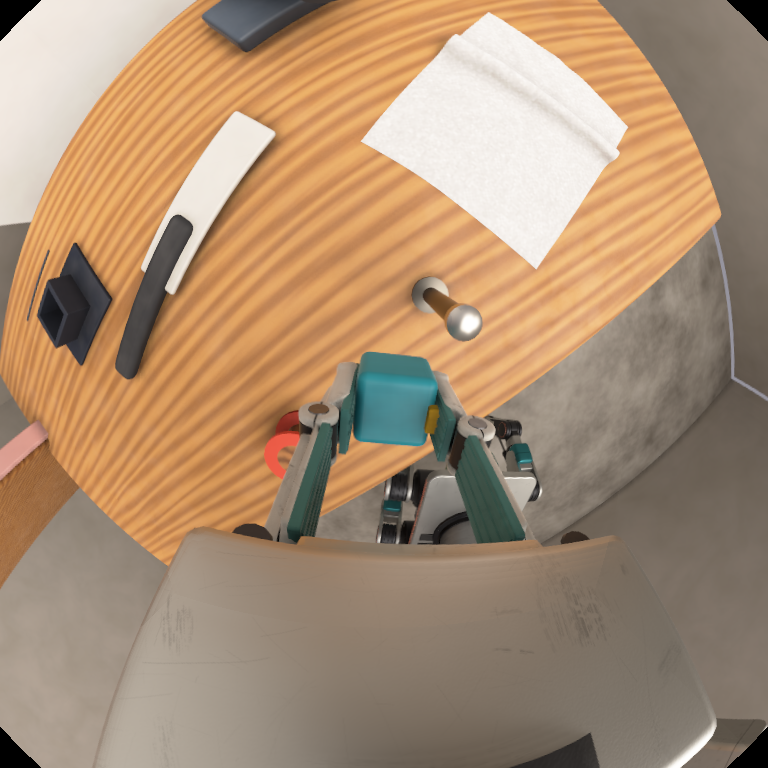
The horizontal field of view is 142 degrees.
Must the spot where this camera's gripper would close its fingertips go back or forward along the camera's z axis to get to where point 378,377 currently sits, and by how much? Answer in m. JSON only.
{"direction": "back", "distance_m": 0.026}

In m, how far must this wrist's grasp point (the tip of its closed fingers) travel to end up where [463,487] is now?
0.069

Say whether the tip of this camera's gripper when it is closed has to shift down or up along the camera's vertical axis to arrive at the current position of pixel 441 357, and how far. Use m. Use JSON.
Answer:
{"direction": "up", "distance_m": 0.036}

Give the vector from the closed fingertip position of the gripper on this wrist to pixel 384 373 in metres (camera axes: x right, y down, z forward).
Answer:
(-0.004, -0.013, -0.024)

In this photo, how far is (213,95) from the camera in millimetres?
193

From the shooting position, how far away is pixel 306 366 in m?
0.323

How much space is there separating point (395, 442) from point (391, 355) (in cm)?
4.9

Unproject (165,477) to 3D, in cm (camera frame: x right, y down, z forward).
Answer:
(-34.6, 14.8, 39.1)

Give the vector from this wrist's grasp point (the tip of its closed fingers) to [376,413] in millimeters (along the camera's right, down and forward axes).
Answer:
(-8, 6, -20)

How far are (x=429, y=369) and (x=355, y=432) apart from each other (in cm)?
5.1

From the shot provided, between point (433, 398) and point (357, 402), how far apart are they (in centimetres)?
3.7

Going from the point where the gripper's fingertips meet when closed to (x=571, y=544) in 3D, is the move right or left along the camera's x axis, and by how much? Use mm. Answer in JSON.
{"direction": "right", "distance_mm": 35}

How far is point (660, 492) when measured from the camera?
4.225 ft

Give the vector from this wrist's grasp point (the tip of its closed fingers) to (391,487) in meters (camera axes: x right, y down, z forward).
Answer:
(0.015, 0.267, 0.620)

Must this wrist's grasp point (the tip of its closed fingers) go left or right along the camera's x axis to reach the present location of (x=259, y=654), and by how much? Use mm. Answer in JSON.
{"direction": "left", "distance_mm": 21}

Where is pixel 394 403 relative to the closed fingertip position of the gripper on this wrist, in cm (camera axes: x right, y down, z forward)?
(0.0, 0.1, -2.3)

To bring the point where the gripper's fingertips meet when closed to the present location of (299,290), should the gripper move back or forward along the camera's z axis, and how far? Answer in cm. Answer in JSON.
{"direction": "forward", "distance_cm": 11.8}

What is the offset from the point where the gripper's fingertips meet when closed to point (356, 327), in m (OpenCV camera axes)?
(-0.032, -0.065, 0.135)

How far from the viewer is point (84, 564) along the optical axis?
3.914 ft

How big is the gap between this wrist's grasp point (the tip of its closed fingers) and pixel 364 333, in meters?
0.152
